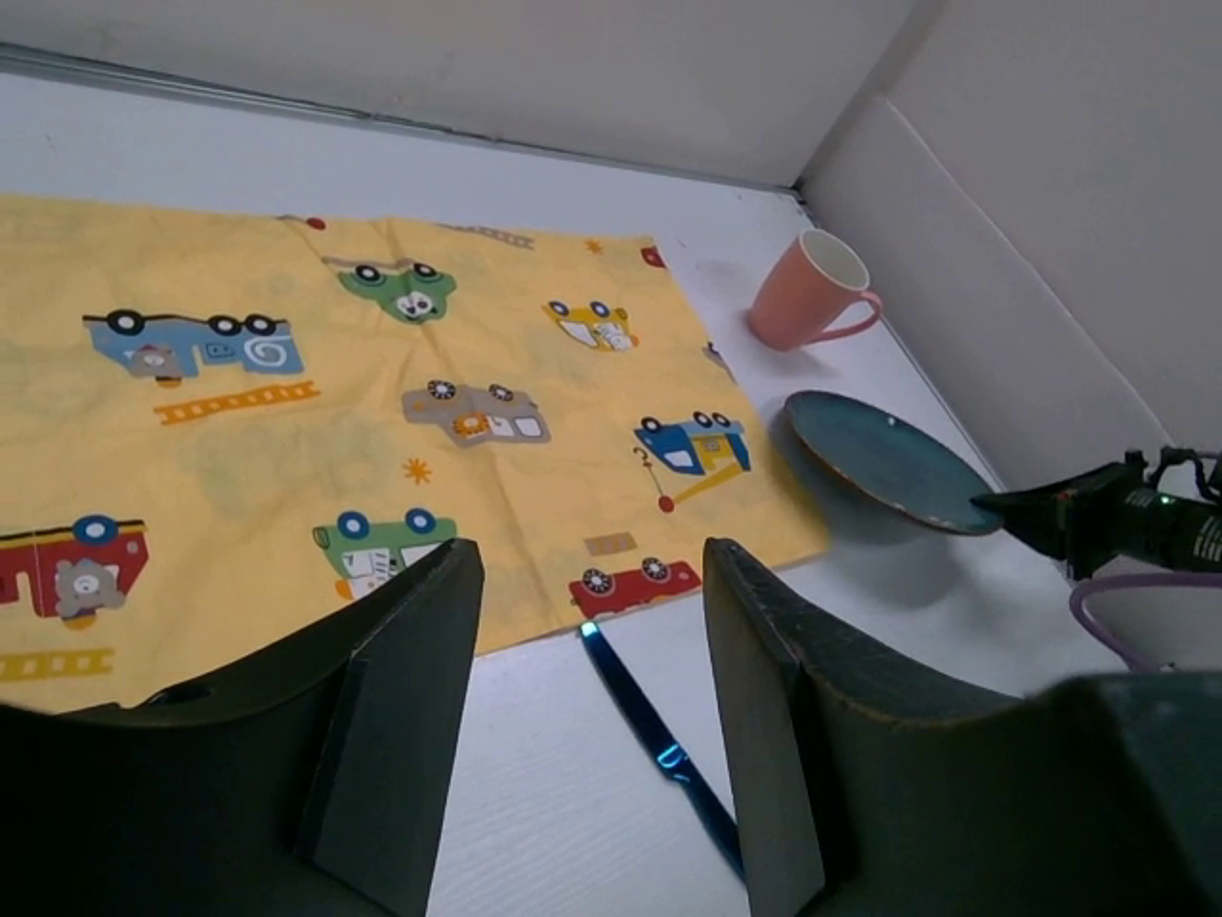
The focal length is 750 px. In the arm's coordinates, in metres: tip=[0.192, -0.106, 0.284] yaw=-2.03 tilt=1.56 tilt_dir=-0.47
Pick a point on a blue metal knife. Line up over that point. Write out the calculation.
Blue metal knife: at (655, 723)
Where the gripper would land: (342, 839)
Gap right in the image ≈ 0.170 m
Gap up in the image ≈ 0.082 m
Image right, in the arm's axes = (cos(yaw), sin(yaw)) = (cos(-2.03), sin(-2.03)) = (-0.443, -0.896)
Image up, in the arm's axes = (-sin(yaw), cos(yaw)) = (0.896, -0.443)
Move = gap right × image right + gap up × image up = 0.170 × (-0.443, -0.896) + 0.082 × (0.896, -0.443) = (-0.002, -0.189) m
Target = tip + move = (0.192, -0.106) + (-0.002, -0.189) = (0.190, -0.295) m
Length of the move = √((-0.002)² + (-0.189)²) = 0.189 m
Lined up to begin with (within 0.02 m)? 0.189 ≥ 0.02, so no
